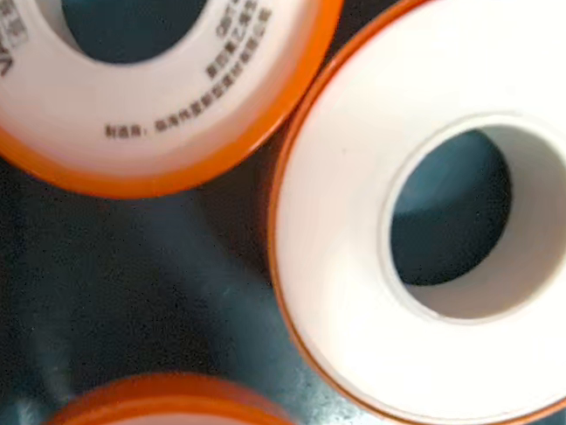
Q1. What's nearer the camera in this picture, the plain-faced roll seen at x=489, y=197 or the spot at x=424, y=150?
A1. spot at x=424, y=150

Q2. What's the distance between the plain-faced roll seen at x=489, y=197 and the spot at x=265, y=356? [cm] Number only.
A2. 5.4

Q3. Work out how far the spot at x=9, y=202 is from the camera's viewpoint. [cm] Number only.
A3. 11.8

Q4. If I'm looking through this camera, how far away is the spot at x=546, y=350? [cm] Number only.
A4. 10.9

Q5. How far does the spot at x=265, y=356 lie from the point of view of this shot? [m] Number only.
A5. 0.129

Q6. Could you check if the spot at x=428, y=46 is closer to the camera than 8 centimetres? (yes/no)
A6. no

